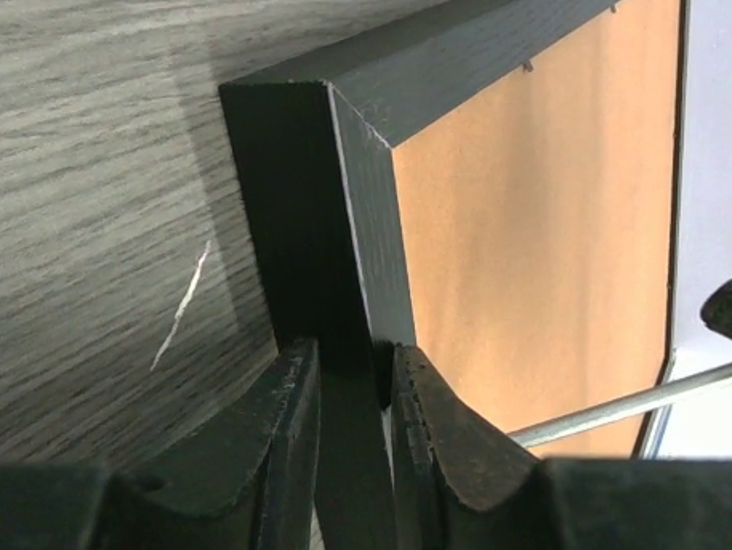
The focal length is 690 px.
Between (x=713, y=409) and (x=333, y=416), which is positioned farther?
(x=713, y=409)

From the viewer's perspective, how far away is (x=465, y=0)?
20.9cm

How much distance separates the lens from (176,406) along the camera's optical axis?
12.9 centimetres

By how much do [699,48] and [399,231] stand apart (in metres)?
0.643

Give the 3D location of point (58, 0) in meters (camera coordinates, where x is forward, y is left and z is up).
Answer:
(0.100, 0.045, 0.040)

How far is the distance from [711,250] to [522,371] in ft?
1.883

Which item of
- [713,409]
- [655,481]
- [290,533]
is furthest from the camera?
[713,409]

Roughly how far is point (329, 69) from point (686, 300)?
736mm

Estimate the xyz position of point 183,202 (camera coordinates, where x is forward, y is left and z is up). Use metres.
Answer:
(0.125, 0.033, 0.013)

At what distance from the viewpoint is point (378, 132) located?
0.443 feet

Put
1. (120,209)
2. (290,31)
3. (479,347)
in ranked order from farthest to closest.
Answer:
1. (479,347)
2. (290,31)
3. (120,209)

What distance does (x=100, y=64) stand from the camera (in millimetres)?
107

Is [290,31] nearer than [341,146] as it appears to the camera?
No

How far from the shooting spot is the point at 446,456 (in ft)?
0.273

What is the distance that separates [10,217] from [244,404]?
4.3 cm

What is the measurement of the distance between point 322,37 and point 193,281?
2.58 inches

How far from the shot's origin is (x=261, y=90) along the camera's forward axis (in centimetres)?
12.4

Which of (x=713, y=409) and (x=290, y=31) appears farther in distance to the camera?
(x=713, y=409)

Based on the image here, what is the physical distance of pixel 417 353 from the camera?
0.131m

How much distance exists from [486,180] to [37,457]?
145 mm

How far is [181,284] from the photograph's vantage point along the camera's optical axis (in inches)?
5.00

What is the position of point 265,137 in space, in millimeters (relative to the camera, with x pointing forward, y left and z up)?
(128, 19, 26)

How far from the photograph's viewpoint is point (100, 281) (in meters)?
0.112
